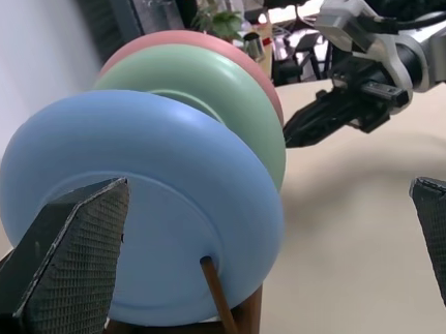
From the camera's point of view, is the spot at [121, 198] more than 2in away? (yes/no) Yes.
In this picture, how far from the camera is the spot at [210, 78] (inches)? Maybe 11.0in.
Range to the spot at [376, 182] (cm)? Roughly 41.5cm.
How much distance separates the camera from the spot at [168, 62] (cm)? Approximately 28.1cm.
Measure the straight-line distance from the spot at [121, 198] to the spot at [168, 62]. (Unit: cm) It comes to 20.0cm.
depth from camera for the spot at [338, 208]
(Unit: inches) About 15.5in from the camera.
